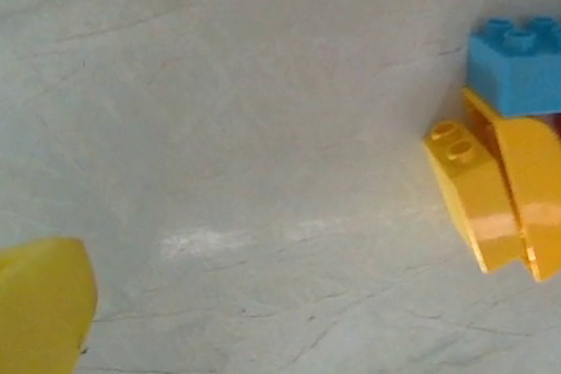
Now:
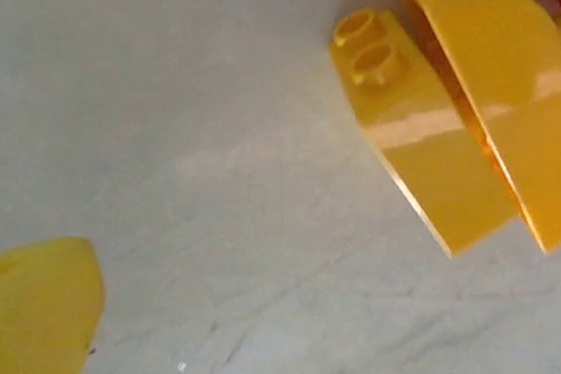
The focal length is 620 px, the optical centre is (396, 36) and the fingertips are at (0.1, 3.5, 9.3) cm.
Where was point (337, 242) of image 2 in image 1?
[401, 269]
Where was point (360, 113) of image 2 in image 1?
[450, 176]
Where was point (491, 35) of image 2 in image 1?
[527, 143]
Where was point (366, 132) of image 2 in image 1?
[455, 187]
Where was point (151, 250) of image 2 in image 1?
[290, 253]
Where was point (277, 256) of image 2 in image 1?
[362, 272]
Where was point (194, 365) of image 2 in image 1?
[291, 345]
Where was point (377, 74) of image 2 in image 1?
[463, 157]
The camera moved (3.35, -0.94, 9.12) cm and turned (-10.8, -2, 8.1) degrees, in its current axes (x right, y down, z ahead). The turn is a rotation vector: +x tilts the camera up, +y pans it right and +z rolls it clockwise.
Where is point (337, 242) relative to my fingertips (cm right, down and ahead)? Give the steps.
Same point in image 1: (401, 269)
Lens distortion: small
With the camera's turn undone = (401, 269) rotated by (10.8, 2, -8.1) degrees = (445, 139)
Disparity in x = 445 - 337 = 108 px
Pixels from centre = 445 - 396 = 49 px
Depth = (focal length · move right - pixels from centre · move ahead) / disparity = (620 · 3.35 - 49 · 9.12) / 108 = (2077 - 446.88) / 108 = 1630.12 / 108 = 15.1 cm
Right of the camera = (x - centre x) · depth / focal length = (337 - 396) · 15.1 / 620 = -1.4 cm
Down from the camera = (y - centre y) · depth / focal length = (242 - 36) · 15.1 / 620 = 5.0 cm
From the fingertips = (right, down, depth) - fingertips = (-1.4, 5.0, 15.1) - (0.1, 3.5, 9.3) = (-1.5, 1.5, 5.8) cm
Between the fingers? no
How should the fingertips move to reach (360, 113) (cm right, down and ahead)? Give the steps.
Same point in image 1: (450, 176)
Lens distortion: small
With the camera's turn undone = (450, 176) rotated by (10.8, 2, -8.1) degrees = (481, 47)
Disparity in x = 481 - 360 = 121 px
Pixels from centre = 481 - 396 = 85 px
Depth = (focal length · move right - pixels from centre · move ahead) / disparity = (620 · 3.35 - 85 · 9.12) / 121 = (2077 - 775.2) / 121 = 1301.8 / 121 = 10.8 cm
Right of the camera = (x - centre x) · depth / focal length = (360 - 396) · 10.8 / 620 = -0.6 cm
Down from the camera = (y - centre y) · depth / focal length = (113 - 36) · 10.8 / 620 = 1.3 cm
From the fingertips = (right, down, depth) - fingertips = (-0.6, 1.3, 10.8) - (0.1, 3.5, 9.3) = (-0.7, -2.2, 1.5) cm
Between the fingers? no
